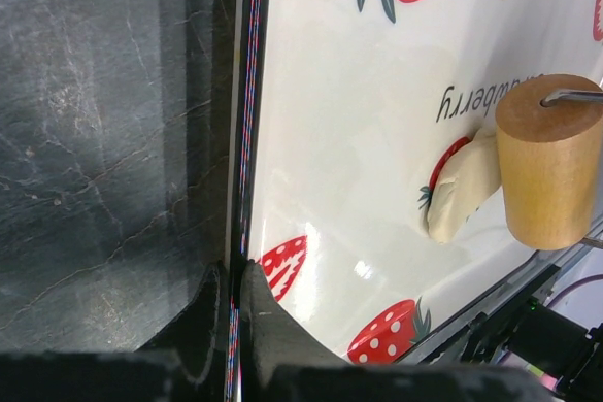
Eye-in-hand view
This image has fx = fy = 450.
* **longest extent of the wooden handle:** 8.7 cm
* **the wooden handle at column 550, row 137 distance from the dumpling wrapper at column 469, row 179:** 4.6 cm
* **range to the wooden handle:** 18.9 cm
* **distance camera to the dumpling wrapper:** 23.0 cm
